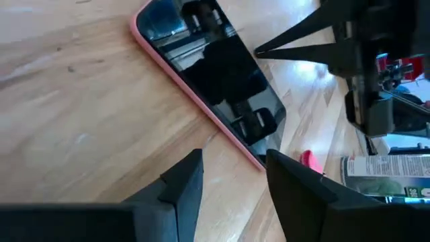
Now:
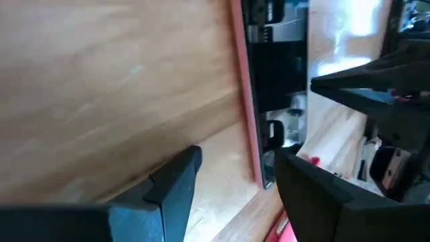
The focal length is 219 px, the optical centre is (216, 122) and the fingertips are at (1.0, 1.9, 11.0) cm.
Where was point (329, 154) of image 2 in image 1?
[323, 144]
